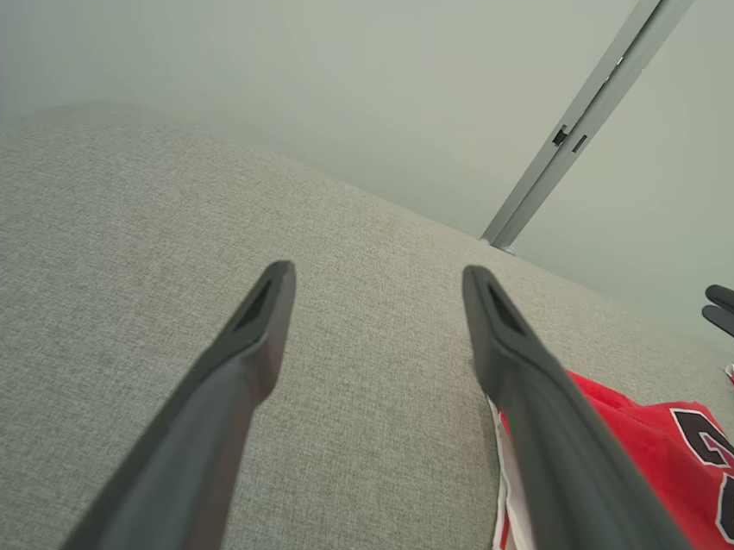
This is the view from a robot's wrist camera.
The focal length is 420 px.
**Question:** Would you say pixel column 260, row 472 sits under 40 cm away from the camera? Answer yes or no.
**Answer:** Yes

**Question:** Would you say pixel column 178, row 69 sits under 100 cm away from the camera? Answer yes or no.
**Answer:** Yes

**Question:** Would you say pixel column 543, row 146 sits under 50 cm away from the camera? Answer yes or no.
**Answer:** No

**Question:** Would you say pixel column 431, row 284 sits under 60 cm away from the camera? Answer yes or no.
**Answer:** Yes

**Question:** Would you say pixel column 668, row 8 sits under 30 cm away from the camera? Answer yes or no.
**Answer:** No

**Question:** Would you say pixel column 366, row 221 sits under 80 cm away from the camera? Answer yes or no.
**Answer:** Yes

